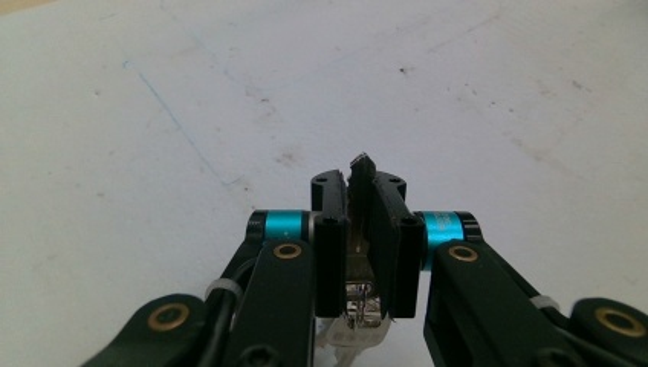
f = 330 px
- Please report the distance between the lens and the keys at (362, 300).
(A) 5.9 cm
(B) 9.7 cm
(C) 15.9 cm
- (B) 9.7 cm
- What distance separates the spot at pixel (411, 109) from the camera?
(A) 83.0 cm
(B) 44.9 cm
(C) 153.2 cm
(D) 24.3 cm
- (D) 24.3 cm
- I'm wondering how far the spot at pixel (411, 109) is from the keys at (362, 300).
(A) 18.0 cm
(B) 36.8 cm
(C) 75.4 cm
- (A) 18.0 cm
